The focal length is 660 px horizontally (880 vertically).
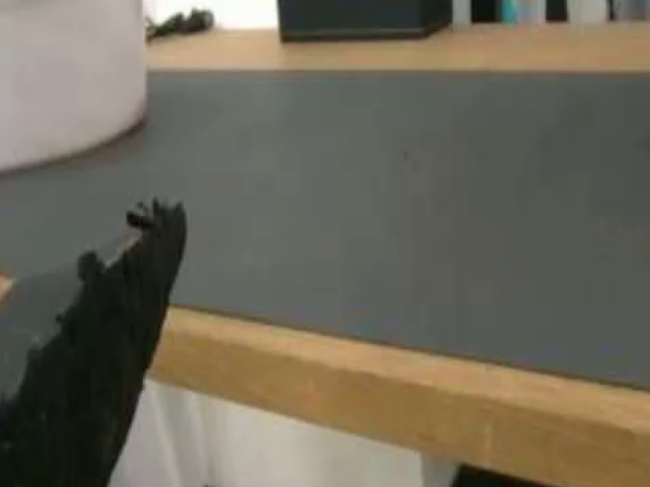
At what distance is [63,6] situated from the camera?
1.545ft

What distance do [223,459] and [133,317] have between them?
4.394ft

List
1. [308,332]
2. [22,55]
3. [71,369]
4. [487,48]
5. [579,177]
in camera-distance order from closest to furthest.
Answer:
[71,369], [308,332], [579,177], [22,55], [487,48]

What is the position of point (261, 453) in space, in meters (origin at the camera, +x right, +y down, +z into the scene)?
(-0.118, 0.310, 1.342)

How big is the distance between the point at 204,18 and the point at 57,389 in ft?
3.420

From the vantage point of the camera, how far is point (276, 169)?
0.462 metres

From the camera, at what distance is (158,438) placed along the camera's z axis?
4.595ft

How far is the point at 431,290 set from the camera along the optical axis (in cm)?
29.6

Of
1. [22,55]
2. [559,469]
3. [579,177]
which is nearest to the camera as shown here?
[559,469]

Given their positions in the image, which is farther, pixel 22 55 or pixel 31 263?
pixel 22 55

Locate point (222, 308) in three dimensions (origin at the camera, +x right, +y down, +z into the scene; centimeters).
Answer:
(-4.5, 2.2, 31.1)

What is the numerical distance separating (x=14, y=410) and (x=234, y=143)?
44.9 centimetres

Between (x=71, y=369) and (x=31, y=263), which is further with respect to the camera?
(x=31, y=263)

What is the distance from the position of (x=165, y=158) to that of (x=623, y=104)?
0.345m

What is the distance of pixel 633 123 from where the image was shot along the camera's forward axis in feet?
1.459

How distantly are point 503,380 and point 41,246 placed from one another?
0.915 feet

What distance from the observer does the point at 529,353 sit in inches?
9.62

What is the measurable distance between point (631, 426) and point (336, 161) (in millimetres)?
279

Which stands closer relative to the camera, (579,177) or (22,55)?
(579,177)

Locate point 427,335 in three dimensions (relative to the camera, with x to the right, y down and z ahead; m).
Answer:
(0.042, 0.028, 0.267)

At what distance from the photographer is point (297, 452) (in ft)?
4.233

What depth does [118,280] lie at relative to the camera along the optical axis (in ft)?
0.350

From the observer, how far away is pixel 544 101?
516 millimetres
